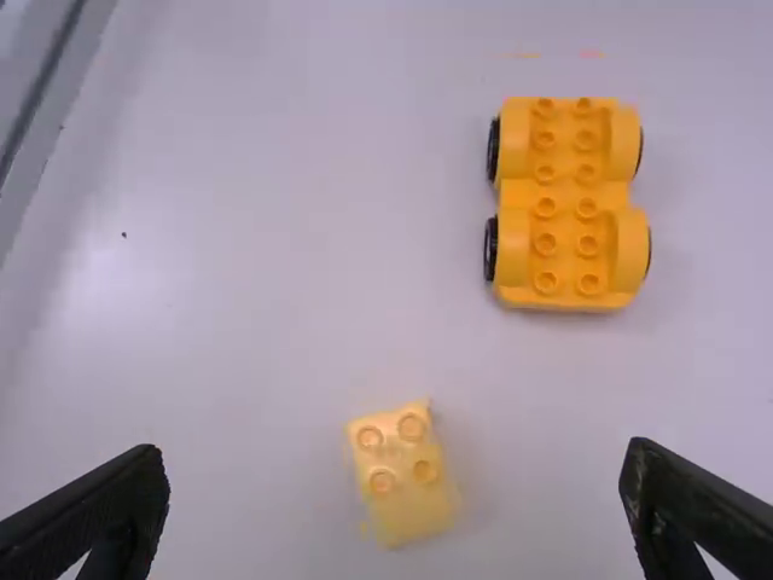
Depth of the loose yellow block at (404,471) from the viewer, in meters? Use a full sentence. In camera coordinates, the loose yellow block at (404,471) has a depth of 0.169 m.
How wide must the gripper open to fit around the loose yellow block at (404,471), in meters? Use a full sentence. Edge to edge, the loose yellow block at (404,471) spans 0.031 m.
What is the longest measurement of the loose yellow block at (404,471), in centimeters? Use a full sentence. The longest measurement of the loose yellow block at (404,471) is around 4.7 cm.
